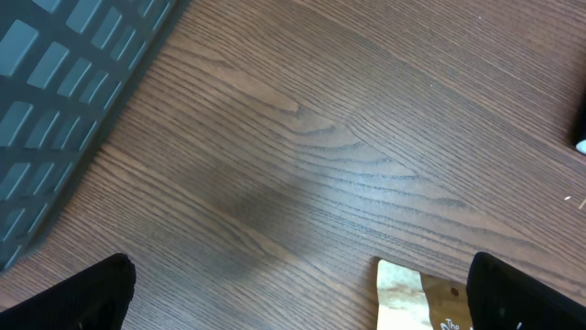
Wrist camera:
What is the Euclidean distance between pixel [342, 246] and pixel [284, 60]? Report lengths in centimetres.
18.4
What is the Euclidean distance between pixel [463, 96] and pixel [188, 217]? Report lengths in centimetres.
29.1
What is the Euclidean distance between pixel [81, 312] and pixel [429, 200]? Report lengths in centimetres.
28.1
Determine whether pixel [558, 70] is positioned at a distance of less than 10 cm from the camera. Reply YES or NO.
NO.
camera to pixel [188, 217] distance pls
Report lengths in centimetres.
27.4
